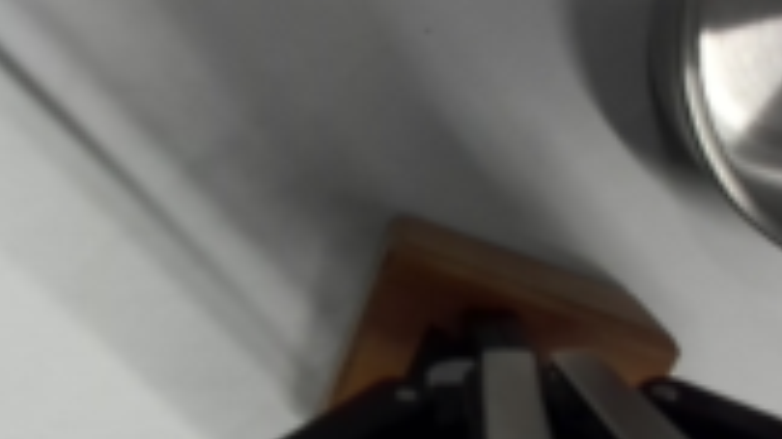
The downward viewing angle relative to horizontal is 77 degrees.
